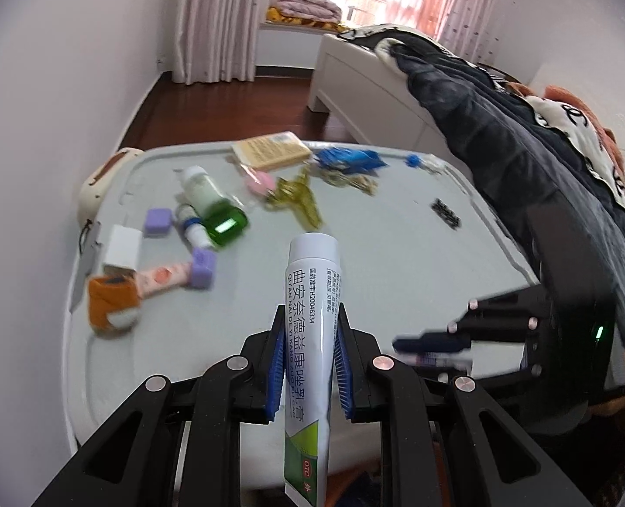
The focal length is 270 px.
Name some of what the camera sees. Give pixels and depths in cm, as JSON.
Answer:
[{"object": "white tube", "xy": [310, 336], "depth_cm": 10.2}]

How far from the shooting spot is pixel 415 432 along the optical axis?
1.82 inches

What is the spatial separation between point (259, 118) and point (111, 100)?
771mm

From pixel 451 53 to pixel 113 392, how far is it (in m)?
1.19

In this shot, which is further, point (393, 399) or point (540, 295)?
point (540, 295)

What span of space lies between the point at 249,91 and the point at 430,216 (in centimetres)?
156.5

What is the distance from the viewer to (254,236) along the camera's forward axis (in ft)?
0.98

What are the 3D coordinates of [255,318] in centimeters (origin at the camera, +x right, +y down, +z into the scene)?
(-5.3, 6.0, 23.8)

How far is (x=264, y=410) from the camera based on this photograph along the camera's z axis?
2.52 inches

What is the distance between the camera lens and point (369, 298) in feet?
0.91

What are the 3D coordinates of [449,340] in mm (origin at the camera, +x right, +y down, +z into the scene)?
(98, 63, 167)

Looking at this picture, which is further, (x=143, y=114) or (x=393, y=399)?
(x=143, y=114)

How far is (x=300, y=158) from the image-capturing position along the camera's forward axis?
383 mm

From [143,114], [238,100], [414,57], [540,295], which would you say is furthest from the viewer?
[238,100]

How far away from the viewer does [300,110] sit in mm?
1371

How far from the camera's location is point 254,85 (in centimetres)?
154.7

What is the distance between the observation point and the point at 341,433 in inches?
7.25

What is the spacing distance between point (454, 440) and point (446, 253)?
13.23 inches
